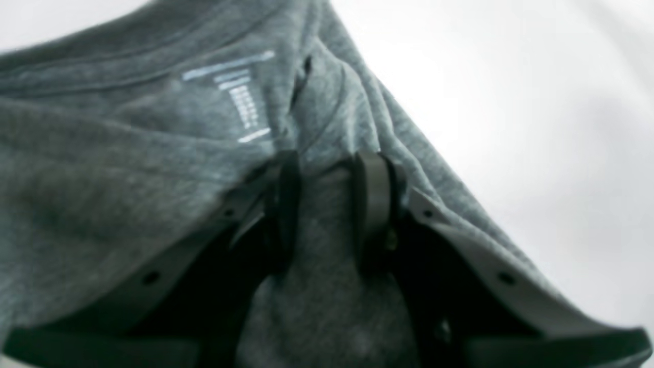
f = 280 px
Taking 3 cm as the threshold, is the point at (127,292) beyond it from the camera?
Yep.

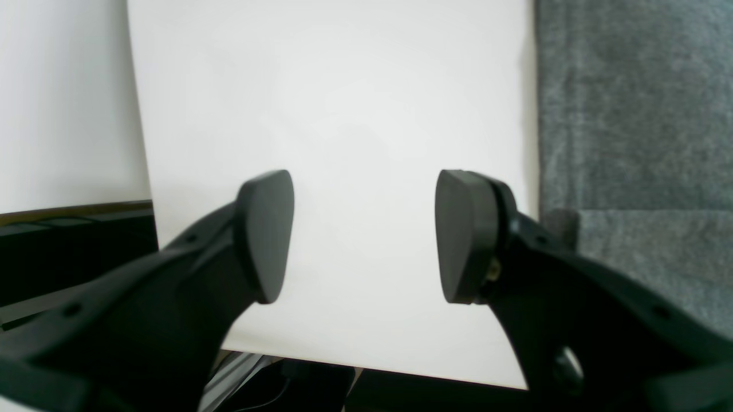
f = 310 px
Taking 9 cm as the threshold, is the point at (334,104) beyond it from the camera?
Yep.

